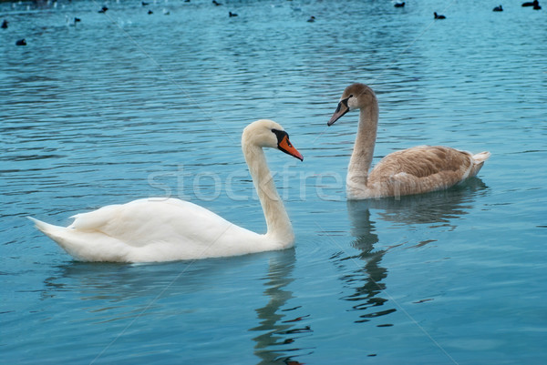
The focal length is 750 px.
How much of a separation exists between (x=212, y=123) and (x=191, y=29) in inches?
1286

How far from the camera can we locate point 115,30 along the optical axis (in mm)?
50562

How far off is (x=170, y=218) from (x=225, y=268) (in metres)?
0.78

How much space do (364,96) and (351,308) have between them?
5.19 meters

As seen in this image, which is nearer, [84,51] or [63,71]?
[63,71]

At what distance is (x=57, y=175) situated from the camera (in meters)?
11.7

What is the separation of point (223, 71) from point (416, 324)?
835 inches

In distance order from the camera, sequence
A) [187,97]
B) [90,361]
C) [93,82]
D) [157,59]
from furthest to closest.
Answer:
[157,59] > [93,82] > [187,97] > [90,361]

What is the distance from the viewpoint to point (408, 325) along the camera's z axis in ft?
18.7

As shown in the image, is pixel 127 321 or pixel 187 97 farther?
pixel 187 97

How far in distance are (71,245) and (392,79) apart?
636 inches

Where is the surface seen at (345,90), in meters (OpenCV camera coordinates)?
(1.03, -1.30, 10.62)

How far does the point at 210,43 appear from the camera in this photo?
37.5 m

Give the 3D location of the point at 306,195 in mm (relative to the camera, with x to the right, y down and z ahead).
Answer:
(460, 177, 10375)

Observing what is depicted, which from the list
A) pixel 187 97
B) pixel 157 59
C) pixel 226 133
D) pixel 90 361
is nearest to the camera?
pixel 90 361

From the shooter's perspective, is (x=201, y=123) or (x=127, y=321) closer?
(x=127, y=321)

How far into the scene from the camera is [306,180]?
11125 millimetres

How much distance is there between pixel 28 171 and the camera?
39.5 ft

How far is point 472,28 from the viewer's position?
122 ft

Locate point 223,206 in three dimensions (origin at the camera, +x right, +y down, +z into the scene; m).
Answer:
(-0.66, 0.31, 9.94)

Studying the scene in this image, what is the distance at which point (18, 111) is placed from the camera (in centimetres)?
1909

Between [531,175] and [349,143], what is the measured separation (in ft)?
13.5

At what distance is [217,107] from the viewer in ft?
60.1
